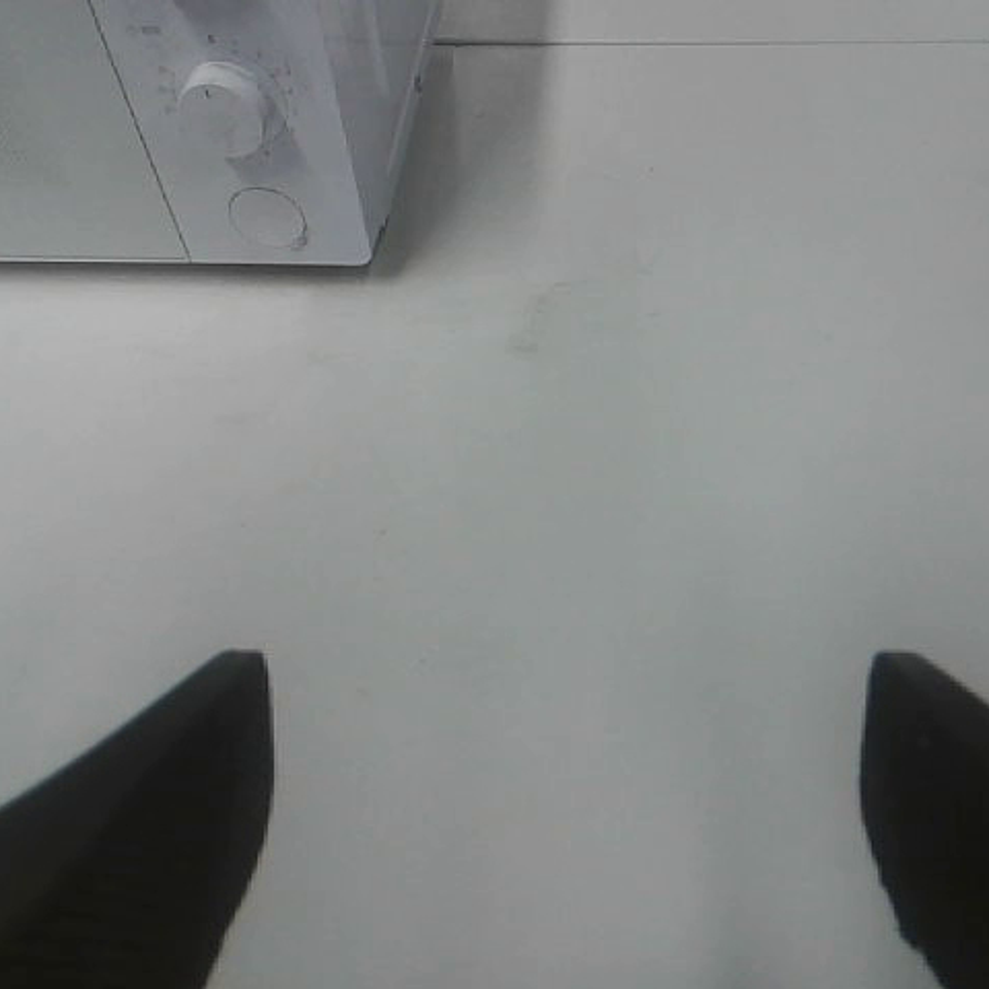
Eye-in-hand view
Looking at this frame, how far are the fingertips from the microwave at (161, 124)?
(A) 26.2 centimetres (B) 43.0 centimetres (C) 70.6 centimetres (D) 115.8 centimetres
B
